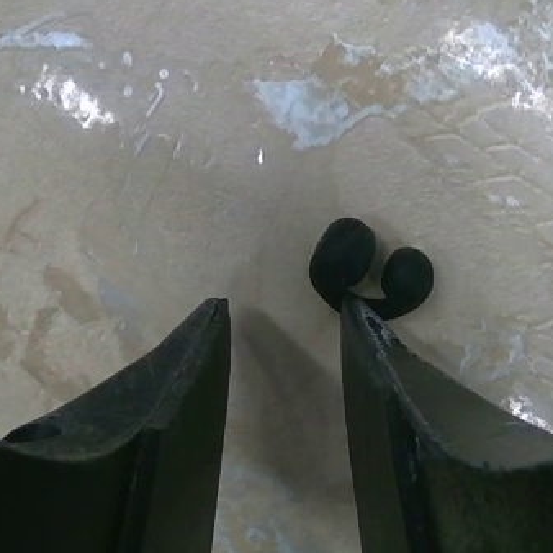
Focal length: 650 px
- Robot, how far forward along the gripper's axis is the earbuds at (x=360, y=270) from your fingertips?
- about 0.7 cm
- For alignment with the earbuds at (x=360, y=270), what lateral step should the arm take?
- right by 1.8 cm
